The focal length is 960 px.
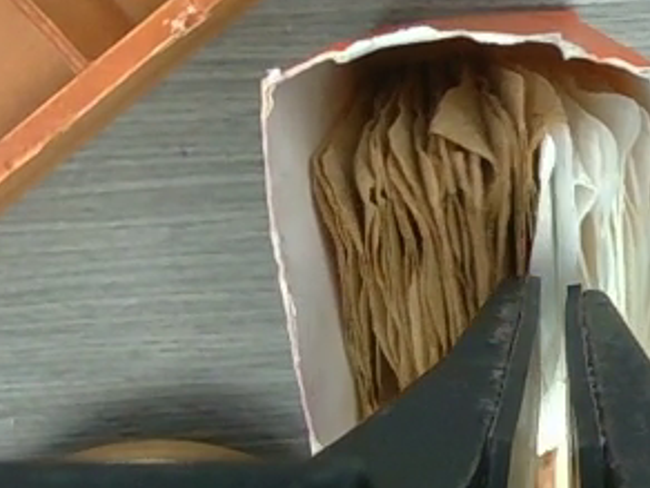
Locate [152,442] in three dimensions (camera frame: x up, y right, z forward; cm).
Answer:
(-5.1, -4.3, 27.2)

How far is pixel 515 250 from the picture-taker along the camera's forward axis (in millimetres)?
149

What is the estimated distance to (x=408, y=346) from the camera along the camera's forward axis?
15.2cm

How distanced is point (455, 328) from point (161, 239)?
0.453 ft

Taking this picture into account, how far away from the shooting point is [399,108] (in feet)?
0.51

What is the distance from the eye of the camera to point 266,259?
0.27 m

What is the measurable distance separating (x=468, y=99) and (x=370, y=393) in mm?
49

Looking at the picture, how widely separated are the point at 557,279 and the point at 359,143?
3.8cm

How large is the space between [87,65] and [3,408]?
11.7 cm

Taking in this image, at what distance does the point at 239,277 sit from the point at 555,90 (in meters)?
0.14

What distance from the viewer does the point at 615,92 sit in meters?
0.15

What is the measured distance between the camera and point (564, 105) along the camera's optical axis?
0.15 m

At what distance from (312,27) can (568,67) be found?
0.10m

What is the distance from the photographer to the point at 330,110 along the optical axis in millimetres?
162

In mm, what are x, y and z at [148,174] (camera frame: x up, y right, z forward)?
(18, -44, 268)

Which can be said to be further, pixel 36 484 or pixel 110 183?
pixel 110 183

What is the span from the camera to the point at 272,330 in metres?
0.28

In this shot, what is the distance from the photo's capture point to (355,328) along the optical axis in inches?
6.12

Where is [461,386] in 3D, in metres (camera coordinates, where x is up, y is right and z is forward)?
(-0.015, 0.014, 0.100)

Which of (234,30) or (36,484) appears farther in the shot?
(234,30)
